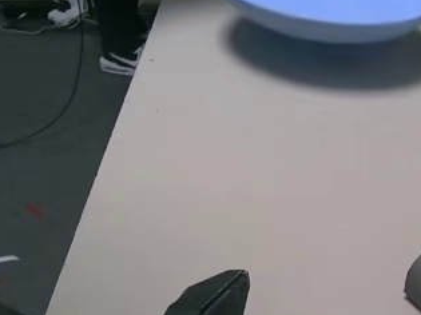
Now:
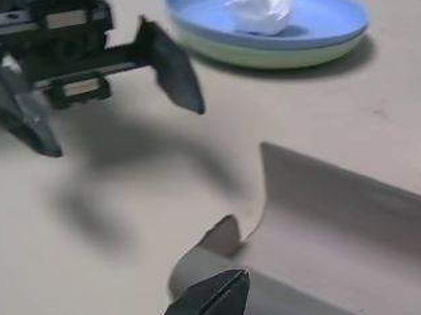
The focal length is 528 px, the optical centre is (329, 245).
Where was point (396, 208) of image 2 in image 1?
out of view
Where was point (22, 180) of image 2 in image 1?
[280, 129]
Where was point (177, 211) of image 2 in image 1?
[420, 198]
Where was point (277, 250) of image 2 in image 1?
out of view
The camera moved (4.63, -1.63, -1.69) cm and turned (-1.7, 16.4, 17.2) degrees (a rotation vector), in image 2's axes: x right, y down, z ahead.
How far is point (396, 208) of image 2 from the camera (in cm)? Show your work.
Match in image 1: out of view, so can't triangulate
Depth ≈ 26.7 cm
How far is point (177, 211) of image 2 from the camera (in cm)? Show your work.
Match in image 1: (420, 198)
Lens distortion: small
Corrected for the turn = (420, 198) rotated by (1.7, -16.4, -17.2) degrees = (250, 180)
Disparity in x = 250 - 177 = 73 px
Pixels from centre = 250 - 329 = -79 px
Depth = (focal length * move right - pixels from centre * move ahead) / disparity = (528 * 4.63 - (-79) * (-1.69)) / 73 = (2444.64 - 133.51) / 73 = 2311.13 / 73 = 31.7 cm
